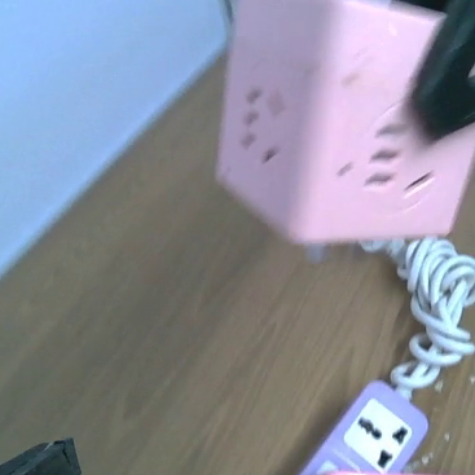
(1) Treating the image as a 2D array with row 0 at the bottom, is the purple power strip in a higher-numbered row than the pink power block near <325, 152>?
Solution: No.
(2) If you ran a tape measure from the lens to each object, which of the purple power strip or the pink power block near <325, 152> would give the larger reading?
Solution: The purple power strip.
